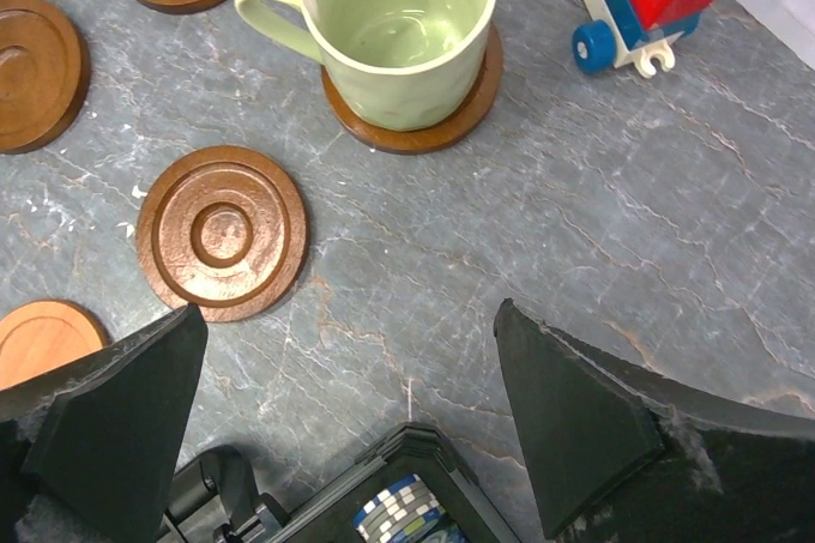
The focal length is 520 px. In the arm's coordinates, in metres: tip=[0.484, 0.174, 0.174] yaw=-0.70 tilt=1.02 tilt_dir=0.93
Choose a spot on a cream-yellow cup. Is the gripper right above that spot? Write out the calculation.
Cream-yellow cup: at (397, 20)
Spot straight below the gripper: (377, 319)
Error right in the picture: about 0.014 m
Error up in the picture: about 0.176 m
Picture right, in the arm's axes = (cos(yaw), sin(yaw)) = (cos(-0.70), sin(-0.70)) = (0.765, -0.644)
Picture up, in the arm's axes = (-sin(yaw), cos(yaw)) = (0.644, 0.765)
Move = error right * picture right + error up * picture up = 0.014 * (0.765, -0.644) + 0.176 * (0.644, 0.765) = (0.124, 0.126) m
Goal = tip + move = (0.484, 0.174) + (0.124, 0.126) = (0.608, 0.300) m
Length of the move = sqrt(0.124^2 + 0.126^2) = 0.177 m
Lined up (within 0.02 m)? 0.177 >= 0.02, so no
